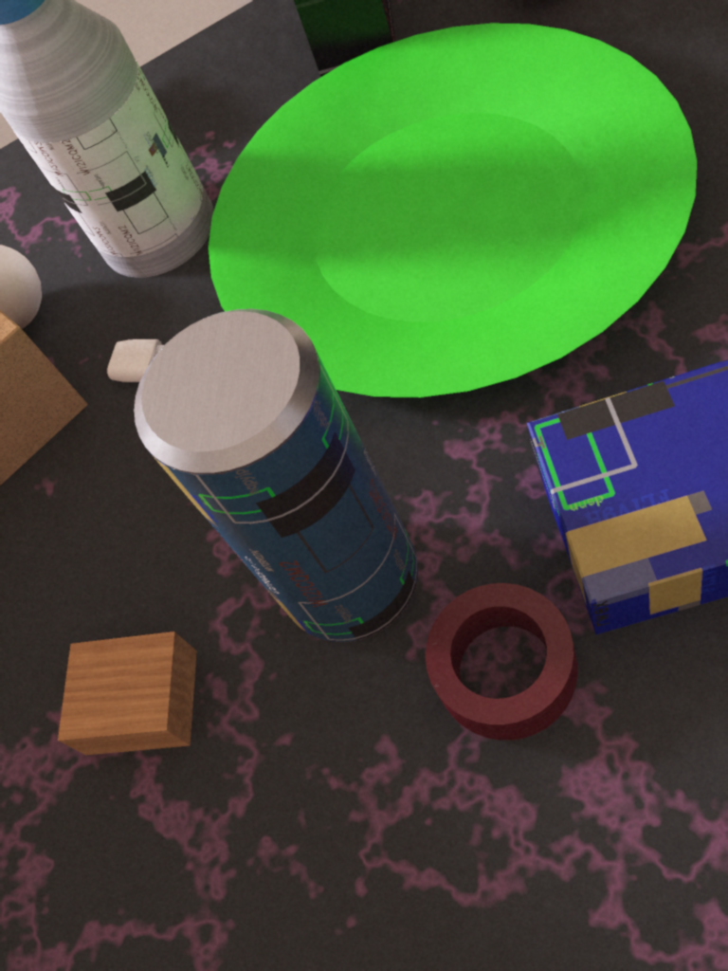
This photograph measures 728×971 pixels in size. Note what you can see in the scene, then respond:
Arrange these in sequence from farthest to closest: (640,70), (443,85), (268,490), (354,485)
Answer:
(443,85), (640,70), (354,485), (268,490)

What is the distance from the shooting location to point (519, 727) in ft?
1.08

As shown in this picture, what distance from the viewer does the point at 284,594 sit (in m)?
0.33

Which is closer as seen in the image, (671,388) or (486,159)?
(671,388)

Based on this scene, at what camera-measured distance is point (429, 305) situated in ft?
1.42

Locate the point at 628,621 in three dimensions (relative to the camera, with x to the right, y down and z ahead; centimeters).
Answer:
(9.0, 4.6, 34.4)

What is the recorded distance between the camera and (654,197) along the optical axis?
0.42 meters

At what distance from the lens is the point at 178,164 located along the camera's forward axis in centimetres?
46.1

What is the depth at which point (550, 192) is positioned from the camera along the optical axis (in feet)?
1.46

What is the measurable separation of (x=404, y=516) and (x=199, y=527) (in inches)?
3.36

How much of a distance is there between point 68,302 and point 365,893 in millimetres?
313

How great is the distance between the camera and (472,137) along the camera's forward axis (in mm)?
474

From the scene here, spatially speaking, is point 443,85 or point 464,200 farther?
point 443,85

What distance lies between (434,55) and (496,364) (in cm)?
19.0

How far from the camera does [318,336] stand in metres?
0.43

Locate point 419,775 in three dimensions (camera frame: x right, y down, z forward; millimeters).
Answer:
(19, 97, 342)

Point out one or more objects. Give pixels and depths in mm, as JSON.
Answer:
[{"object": "plate", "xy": [457, 206], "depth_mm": 456}, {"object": "plug", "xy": [132, 358], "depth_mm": 455}]

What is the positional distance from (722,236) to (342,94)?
199 millimetres
